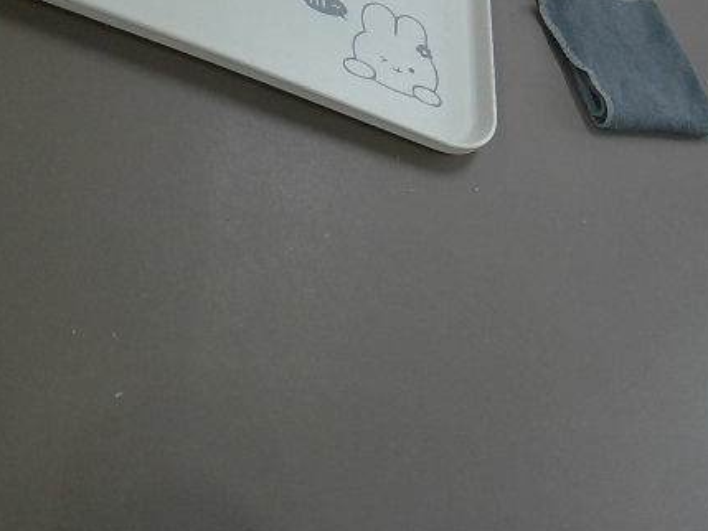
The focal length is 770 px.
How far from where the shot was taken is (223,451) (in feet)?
0.922

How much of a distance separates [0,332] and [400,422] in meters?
0.155

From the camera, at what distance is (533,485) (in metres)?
0.335

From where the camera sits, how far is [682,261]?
46.0cm

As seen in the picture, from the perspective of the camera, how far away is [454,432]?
0.329 meters

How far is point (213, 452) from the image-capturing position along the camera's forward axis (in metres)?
0.279

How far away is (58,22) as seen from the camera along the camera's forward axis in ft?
1.109

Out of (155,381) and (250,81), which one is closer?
(155,381)

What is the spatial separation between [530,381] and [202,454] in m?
0.163

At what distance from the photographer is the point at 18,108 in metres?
0.310

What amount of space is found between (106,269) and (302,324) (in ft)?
0.263

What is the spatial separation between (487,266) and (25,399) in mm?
221

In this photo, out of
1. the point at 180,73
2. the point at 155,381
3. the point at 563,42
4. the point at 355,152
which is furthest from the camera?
the point at 563,42

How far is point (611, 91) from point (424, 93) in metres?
0.141

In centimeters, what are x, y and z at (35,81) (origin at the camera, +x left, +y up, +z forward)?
(12.9, 7.5, 31.9)

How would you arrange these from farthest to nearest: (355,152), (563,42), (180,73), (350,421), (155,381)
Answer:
(563,42), (355,152), (180,73), (350,421), (155,381)

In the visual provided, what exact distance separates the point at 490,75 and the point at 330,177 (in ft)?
0.447

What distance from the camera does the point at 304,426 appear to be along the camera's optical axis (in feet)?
0.984

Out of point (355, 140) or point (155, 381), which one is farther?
point (355, 140)

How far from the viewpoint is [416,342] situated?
343 millimetres

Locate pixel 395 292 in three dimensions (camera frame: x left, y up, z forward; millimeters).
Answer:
(-19, -12, 351)

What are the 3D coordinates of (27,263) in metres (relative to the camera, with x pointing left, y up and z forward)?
(0.118, 0.001, 0.283)

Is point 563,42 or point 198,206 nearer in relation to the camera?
point 198,206
